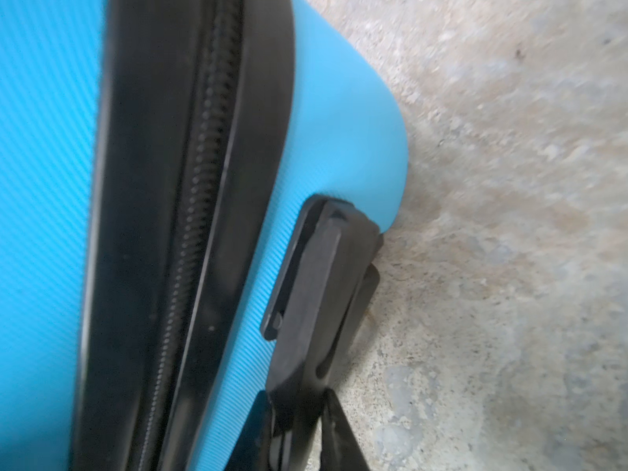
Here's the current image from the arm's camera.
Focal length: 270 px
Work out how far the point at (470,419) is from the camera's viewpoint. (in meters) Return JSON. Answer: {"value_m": 0.106}
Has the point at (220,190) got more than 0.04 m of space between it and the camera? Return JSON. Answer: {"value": true}
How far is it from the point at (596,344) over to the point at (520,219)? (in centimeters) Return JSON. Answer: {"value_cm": 4.1}
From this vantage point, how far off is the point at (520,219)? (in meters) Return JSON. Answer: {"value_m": 0.102}
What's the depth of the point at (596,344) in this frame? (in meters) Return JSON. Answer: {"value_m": 0.086}
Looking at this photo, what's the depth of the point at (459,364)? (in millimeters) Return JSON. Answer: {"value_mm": 110}
